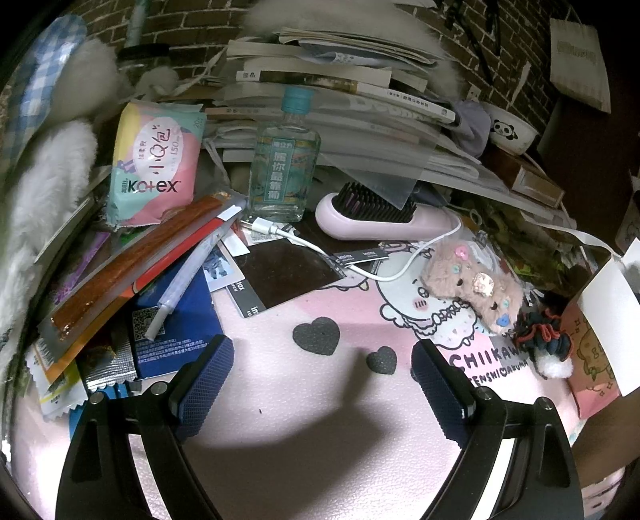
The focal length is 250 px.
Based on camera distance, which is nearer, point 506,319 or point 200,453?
point 200,453

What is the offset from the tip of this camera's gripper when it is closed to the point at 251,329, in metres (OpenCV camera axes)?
(-0.039, -0.003, 0.003)

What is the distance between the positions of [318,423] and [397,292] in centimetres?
11.9

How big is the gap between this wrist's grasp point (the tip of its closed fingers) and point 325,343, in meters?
0.013

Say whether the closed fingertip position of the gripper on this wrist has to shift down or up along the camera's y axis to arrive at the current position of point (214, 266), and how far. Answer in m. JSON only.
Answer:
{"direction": "up", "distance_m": 0.039}

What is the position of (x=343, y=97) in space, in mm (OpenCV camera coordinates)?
(23, -166, 190)

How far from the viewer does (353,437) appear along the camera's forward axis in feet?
0.340

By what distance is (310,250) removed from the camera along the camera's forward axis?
0.192 meters

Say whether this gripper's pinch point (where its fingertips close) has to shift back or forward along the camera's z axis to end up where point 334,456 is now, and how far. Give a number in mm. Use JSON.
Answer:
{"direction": "back", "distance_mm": 36}

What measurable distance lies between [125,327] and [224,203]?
12.1cm

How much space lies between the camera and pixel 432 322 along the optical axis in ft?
0.577

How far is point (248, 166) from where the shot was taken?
0.212 metres

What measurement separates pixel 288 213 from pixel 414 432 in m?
0.192

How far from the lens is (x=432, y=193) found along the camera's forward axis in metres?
0.267

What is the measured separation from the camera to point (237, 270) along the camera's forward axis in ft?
0.514

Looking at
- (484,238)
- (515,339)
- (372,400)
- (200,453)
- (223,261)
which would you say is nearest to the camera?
(200,453)

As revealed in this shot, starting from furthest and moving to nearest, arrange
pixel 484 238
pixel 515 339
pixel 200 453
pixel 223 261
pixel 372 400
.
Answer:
pixel 484 238 → pixel 515 339 → pixel 223 261 → pixel 372 400 → pixel 200 453

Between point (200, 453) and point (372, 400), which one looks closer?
point (200, 453)

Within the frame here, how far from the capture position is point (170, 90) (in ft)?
0.659

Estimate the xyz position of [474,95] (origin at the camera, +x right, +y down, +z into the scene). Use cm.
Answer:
(40.8, -46.8, 42.3)

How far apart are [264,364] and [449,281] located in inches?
5.75

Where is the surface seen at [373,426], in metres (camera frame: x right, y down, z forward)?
(0.028, 0.081, 0.110)

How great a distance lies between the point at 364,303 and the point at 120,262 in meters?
0.166

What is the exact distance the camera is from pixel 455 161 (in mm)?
225

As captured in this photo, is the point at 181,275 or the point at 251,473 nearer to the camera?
the point at 251,473

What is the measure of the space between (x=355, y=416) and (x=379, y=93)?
0.297 meters

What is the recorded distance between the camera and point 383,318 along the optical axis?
0.166 meters
